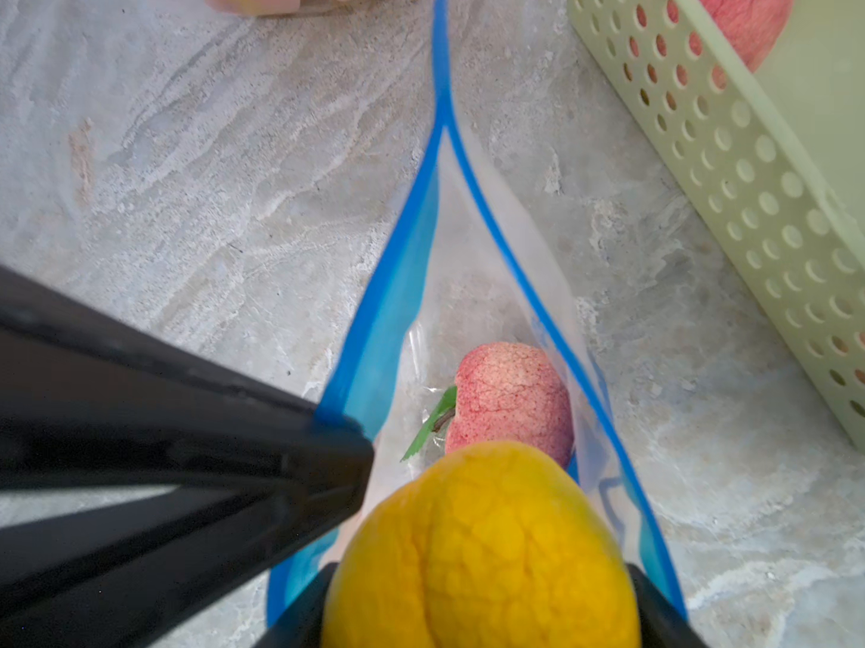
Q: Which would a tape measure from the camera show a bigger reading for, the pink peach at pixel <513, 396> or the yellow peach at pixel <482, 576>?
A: The pink peach.
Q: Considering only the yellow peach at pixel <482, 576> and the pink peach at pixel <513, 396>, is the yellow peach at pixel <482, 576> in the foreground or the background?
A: The foreground.
